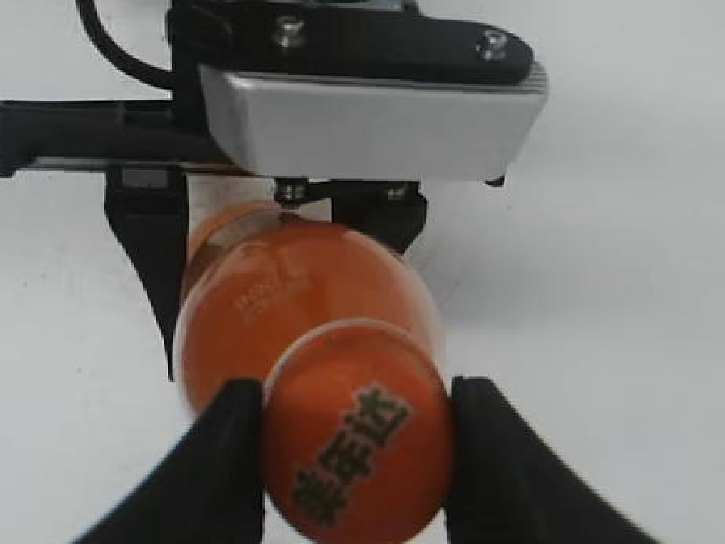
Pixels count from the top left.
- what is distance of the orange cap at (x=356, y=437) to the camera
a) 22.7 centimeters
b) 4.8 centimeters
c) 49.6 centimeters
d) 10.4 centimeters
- d
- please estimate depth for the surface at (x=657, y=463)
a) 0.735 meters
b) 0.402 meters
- b
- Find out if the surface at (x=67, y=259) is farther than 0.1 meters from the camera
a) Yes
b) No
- a
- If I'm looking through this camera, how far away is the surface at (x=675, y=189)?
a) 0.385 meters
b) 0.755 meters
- a
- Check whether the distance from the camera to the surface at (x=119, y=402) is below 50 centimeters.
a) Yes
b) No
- a
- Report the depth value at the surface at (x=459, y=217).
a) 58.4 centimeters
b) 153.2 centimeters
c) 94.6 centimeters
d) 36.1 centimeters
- d
